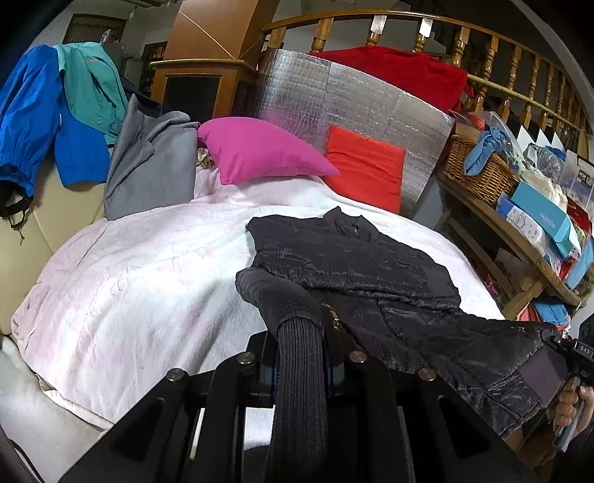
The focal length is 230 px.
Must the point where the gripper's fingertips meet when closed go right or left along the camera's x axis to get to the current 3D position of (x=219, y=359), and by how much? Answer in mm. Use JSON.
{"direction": "left", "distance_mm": 100}

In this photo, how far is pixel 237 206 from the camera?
60.8cm

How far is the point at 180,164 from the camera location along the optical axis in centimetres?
54.2

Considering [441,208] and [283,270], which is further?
[441,208]

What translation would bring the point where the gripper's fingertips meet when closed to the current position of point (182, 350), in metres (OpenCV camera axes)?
(-0.150, 0.090, 0.122)

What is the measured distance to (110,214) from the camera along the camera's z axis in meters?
0.408

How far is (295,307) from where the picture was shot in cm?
9.6

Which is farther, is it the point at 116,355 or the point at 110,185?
the point at 110,185

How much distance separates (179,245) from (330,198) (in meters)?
0.519

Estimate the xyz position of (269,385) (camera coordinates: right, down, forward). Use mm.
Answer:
(-9, 44, 68)

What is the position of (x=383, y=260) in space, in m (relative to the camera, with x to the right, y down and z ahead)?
(0.185, 0.012, 0.460)

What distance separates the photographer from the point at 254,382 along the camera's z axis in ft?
0.227

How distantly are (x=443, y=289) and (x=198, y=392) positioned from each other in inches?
20.75

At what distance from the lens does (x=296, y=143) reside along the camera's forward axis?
24.60 inches

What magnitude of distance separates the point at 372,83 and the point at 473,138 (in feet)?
1.718

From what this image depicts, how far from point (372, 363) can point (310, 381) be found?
24 millimetres

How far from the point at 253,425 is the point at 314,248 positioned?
12.34 inches

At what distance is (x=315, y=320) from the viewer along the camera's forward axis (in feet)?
0.297

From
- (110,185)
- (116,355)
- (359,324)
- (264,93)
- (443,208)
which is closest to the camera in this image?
(116,355)

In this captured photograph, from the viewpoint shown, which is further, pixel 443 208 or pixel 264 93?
pixel 443 208

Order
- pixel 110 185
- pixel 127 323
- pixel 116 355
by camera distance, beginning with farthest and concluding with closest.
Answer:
pixel 110 185 > pixel 127 323 > pixel 116 355

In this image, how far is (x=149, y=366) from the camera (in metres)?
0.223

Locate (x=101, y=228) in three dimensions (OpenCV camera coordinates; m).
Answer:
(-0.450, -0.062, 0.379)

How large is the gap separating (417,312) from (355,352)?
0.387 meters

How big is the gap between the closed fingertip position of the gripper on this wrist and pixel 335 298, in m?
0.259

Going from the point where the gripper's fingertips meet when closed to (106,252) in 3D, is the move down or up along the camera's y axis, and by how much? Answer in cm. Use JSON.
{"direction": "up", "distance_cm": 3.9}

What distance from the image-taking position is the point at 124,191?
0.434 metres
